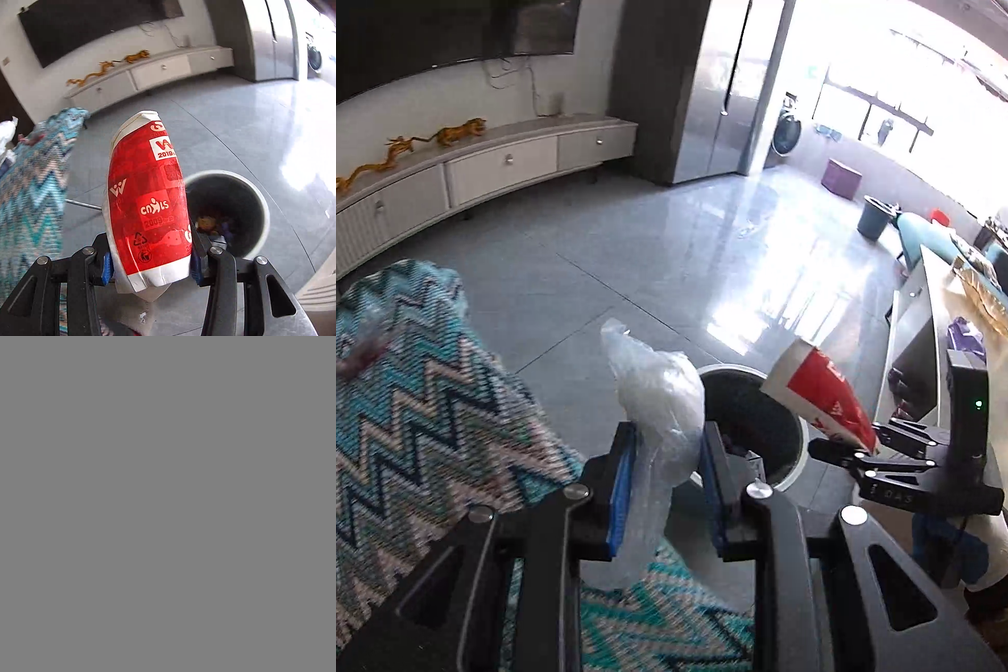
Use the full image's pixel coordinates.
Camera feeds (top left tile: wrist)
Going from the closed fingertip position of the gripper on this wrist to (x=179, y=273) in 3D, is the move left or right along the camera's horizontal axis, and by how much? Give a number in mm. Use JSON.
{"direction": "right", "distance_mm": 20}

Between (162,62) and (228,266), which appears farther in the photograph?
(162,62)

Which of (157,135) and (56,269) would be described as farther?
(157,135)

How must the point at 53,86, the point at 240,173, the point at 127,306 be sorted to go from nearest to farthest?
1. the point at 127,306
2. the point at 240,173
3. the point at 53,86

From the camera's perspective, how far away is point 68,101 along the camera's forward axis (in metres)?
1.379

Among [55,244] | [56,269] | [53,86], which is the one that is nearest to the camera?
[56,269]

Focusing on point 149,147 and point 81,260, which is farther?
point 149,147

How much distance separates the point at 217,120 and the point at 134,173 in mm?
1037

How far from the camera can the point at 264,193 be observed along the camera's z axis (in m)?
0.604

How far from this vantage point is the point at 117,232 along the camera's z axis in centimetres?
8.3

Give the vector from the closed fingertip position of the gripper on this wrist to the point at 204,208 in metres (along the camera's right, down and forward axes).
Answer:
(0.127, 0.078, 0.346)

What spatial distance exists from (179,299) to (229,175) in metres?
0.434

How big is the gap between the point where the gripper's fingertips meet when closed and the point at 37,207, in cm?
18.7

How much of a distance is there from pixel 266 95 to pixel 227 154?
987 millimetres

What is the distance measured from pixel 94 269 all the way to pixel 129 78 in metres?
1.529

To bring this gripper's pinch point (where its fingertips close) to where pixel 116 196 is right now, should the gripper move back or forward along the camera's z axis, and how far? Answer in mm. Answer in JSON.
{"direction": "back", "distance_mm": 30}

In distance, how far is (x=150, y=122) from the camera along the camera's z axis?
12.7cm

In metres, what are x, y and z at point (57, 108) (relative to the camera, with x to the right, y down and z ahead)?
(-1.198, -0.698, 1.368)

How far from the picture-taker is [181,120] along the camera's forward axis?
109.0 centimetres

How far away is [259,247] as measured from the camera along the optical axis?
9.99 inches

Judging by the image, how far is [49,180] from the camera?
213mm

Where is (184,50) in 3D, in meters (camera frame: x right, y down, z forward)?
(0.203, -1.231, 1.323)

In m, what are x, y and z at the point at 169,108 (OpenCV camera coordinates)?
(0.021, -0.485, 1.248)

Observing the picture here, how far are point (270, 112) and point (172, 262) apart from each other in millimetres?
1325

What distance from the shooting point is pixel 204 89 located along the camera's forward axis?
4.653 ft

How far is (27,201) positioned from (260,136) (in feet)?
3.501

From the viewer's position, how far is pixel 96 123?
1.399 meters
